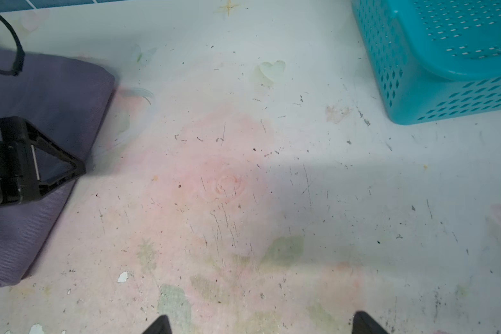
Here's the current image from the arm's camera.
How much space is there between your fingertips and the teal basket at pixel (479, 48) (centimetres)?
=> 38.2 centimeters
